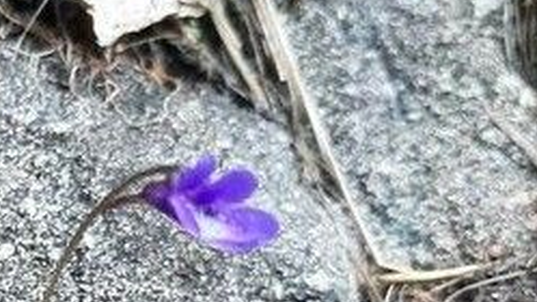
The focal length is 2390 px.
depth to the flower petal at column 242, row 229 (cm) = 30.9
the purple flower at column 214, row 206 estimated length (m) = 0.018
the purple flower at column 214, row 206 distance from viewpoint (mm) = 310
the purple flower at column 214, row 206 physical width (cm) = 1.1
